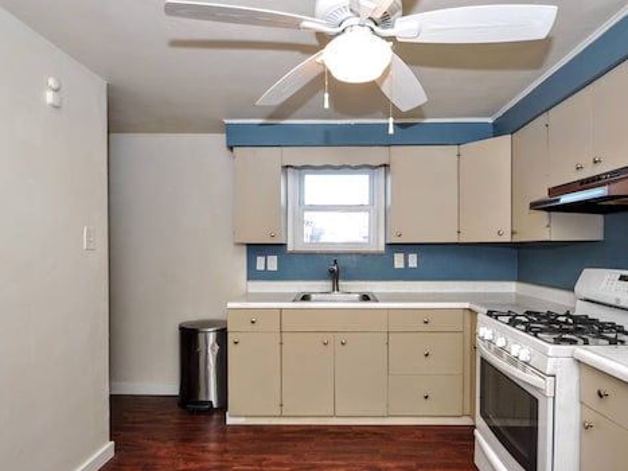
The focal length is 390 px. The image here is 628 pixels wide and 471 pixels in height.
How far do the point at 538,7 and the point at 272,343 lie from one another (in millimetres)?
2353

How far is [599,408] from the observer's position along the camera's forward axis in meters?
1.25

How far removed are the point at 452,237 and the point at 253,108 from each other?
1776 millimetres

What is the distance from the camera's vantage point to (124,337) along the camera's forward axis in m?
3.47

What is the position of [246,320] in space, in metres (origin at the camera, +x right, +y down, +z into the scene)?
(-0.47, 0.61, 2.75)

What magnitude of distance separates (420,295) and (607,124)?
1747mm

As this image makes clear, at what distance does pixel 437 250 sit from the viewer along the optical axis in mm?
3220

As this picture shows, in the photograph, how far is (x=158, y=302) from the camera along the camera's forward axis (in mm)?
3467

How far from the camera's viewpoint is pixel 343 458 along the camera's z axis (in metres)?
2.27

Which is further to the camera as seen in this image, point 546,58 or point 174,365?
point 174,365

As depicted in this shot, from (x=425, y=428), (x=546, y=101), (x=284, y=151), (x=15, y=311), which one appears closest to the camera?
(x=15, y=311)

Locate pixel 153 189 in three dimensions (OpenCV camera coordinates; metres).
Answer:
(-1.39, -0.40, 3.50)

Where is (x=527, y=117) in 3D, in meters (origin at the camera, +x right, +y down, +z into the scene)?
(1.39, -0.76, 2.45)

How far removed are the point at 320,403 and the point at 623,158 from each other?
2.27 m

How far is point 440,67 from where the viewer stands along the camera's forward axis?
7.10 feet

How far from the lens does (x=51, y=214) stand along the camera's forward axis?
1.99 m

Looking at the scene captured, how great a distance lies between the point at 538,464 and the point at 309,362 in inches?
61.7

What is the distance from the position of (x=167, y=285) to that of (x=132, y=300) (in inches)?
13.0

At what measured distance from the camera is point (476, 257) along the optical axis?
10.5 feet

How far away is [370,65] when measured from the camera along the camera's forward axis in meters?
1.30

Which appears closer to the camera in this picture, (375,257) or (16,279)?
(16,279)

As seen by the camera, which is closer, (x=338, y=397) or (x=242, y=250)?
(x=338, y=397)

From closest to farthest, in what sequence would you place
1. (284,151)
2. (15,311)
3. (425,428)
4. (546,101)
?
(15,311), (546,101), (425,428), (284,151)
